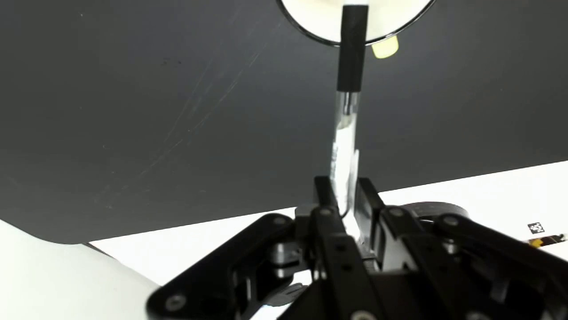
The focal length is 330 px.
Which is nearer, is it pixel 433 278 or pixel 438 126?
pixel 433 278

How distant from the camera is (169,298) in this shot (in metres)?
0.08

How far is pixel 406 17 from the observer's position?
0.18 m

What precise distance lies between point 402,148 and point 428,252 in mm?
322

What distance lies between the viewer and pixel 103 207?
0.50 metres

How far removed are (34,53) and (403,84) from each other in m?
0.35

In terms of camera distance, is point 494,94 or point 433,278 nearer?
point 433,278

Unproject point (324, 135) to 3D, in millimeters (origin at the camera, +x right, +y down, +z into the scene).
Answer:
(45, -30, 380)

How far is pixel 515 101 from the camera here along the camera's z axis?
343 mm

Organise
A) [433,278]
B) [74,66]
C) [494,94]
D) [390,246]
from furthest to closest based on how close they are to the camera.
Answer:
[494,94] → [74,66] → [390,246] → [433,278]

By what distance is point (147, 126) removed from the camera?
36.6 centimetres

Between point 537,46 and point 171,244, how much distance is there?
0.60 meters

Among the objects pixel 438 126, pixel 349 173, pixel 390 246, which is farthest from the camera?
pixel 438 126

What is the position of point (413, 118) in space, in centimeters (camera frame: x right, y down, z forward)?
(14.1, -4.8, 36.1)

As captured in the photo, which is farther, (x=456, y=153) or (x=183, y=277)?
(x=456, y=153)

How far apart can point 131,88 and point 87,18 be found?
73 mm

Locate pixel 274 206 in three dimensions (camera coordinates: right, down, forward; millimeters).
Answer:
(-17, 69, 499)

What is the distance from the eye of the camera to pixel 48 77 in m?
0.32

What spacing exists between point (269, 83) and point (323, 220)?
0.23 m

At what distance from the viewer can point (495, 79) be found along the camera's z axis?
0.32 metres

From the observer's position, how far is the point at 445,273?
0.09m

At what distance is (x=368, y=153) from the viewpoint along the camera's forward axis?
40.5cm

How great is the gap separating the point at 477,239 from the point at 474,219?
505mm
